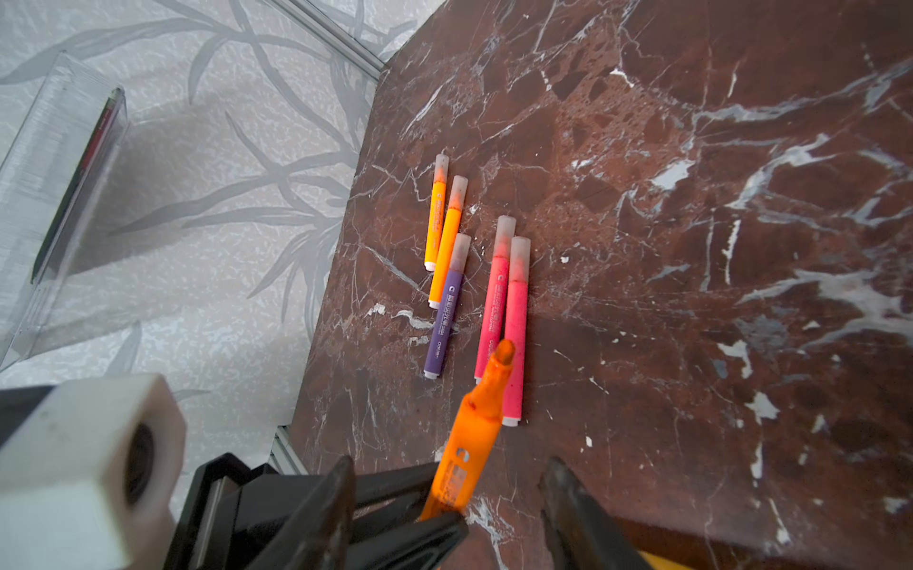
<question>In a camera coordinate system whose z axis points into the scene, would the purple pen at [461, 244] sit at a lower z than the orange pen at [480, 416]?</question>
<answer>no</answer>
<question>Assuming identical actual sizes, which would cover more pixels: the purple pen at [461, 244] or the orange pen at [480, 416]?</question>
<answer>the orange pen</answer>
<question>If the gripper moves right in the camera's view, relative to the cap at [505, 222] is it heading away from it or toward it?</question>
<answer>toward it</answer>
